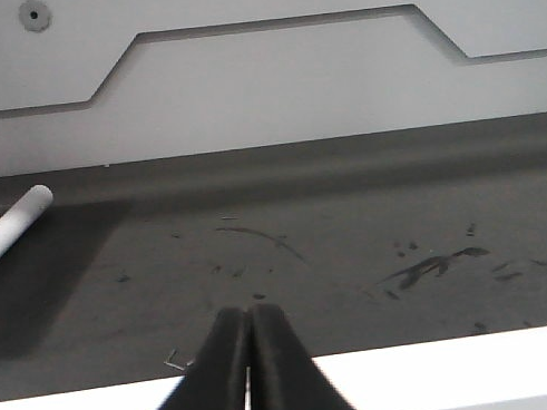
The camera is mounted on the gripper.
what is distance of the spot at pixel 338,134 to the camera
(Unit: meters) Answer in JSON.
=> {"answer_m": 1.101}
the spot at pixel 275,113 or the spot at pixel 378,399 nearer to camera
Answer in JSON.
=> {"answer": "spot at pixel 378,399"}
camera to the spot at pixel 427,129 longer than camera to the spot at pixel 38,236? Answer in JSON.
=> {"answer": true}
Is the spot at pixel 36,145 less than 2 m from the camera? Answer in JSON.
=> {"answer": true}
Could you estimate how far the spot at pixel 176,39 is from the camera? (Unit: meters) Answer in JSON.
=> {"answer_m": 0.993}
